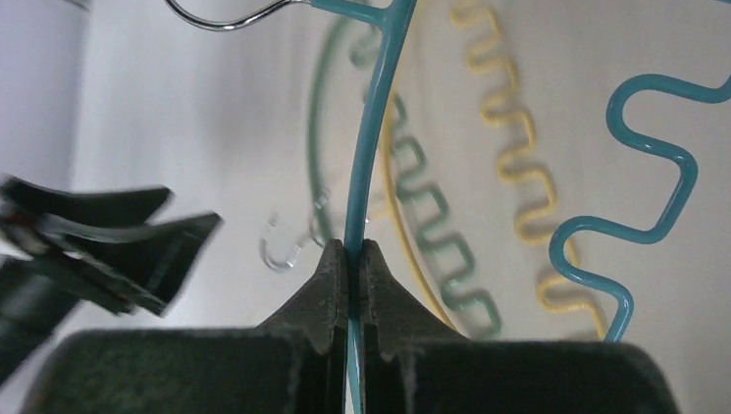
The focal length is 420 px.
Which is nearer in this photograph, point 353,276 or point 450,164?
point 353,276

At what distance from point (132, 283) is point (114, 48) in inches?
22.51

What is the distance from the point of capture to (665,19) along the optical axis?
0.275 meters

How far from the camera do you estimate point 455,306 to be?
12.92 inches

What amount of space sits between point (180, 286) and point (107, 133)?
47.4cm

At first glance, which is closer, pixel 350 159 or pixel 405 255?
pixel 405 255

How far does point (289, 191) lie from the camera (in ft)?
1.431

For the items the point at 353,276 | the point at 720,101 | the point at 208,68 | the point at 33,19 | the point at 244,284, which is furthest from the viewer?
the point at 33,19

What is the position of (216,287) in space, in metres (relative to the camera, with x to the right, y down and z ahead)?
(-0.170, 0.092, 0.479)

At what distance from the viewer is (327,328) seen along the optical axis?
2.97 inches

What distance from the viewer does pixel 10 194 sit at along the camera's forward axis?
296 millimetres

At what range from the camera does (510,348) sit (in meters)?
0.034

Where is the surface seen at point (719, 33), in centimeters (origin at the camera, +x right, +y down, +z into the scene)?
(21.8, -10.7, 25.9)

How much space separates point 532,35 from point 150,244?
32.2 centimetres

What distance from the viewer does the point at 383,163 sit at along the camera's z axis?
0.375 meters

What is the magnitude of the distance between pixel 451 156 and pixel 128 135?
20.37 inches

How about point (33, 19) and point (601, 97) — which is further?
point (33, 19)

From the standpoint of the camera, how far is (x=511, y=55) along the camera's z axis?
1.075 feet

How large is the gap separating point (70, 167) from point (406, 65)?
2.134 ft

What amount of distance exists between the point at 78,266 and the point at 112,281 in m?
0.022

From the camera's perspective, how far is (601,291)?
0.277 meters

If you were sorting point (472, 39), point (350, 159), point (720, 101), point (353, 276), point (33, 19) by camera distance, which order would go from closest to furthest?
point (353, 276) → point (720, 101) → point (472, 39) → point (350, 159) → point (33, 19)

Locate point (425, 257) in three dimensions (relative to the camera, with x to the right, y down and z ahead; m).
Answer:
(0.048, 0.041, 0.347)
